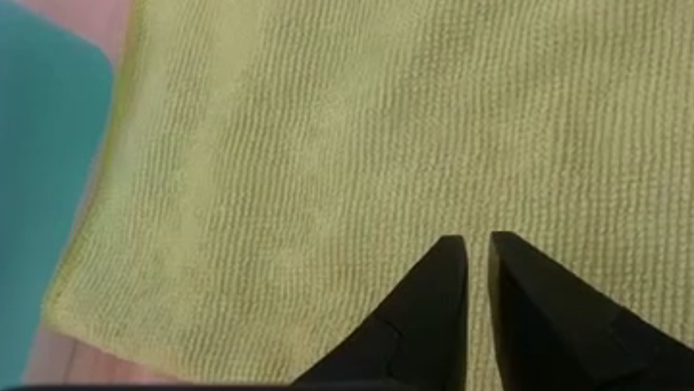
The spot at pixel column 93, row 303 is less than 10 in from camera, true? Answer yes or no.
Yes
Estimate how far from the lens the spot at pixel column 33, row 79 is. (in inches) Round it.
8
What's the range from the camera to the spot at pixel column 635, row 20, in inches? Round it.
5
